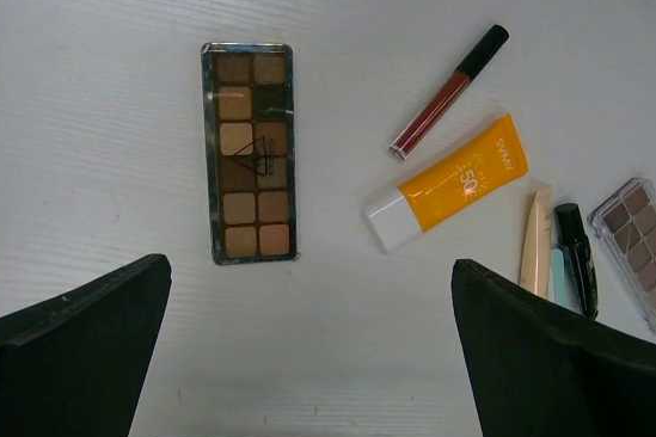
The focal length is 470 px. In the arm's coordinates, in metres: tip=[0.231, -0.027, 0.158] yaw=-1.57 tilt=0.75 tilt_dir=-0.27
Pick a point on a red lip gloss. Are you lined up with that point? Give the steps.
Red lip gloss: pixel (488, 47)
Where the gripper would land if lowered straight down: (259, 203)
Error right in the picture ≈ 0.143 m
Error up in the picture ≈ 0.097 m
Picture right, in the arm's axes = (cos(yaw), sin(yaw)) = (cos(-1.57), sin(-1.57)) = (0.001, -1.000)
Picture up, in the arm's axes = (-sin(yaw), cos(yaw)) = (1.000, 0.001)
Move = error right × picture right + error up × picture up = 0.143 × (0.001, -1.000) + 0.097 × (1.000, 0.001) = (0.097, -0.143) m
Target = tip + move = (0.231, -0.027) + (0.097, -0.143) = (0.328, -0.170) m
Distance to move = √(0.097² + (-0.143)²) = 0.173 m
Lined up (within 0.02 m)? 0.173 ≥ 0.02, so no
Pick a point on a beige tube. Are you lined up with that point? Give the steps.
Beige tube: pixel (535, 262)
Where the gripper would land if lowered straight down: (259, 203)
Error right in the picture ≈ 0.191 m
Error up in the picture ≈ -0.046 m
Picture right, in the arm's axes = (cos(yaw), sin(yaw)) = (cos(-1.57), sin(-1.57)) = (0.001, -1.000)
Picture up, in the arm's axes = (-sin(yaw), cos(yaw)) = (1.000, 0.001)
Move = error right × picture right + error up × picture up = 0.191 × (0.001, -1.000) + (-0.046) × (1.000, 0.001) = (-0.046, -0.191) m
Target = tip + move = (0.231, -0.027) + (-0.046, -0.191) = (0.185, -0.218) m
Distance to move = √((-0.046)² + (-0.191)²) = 0.196 m
Lined up (within 0.02 m)? 0.196 ≥ 0.02, so no
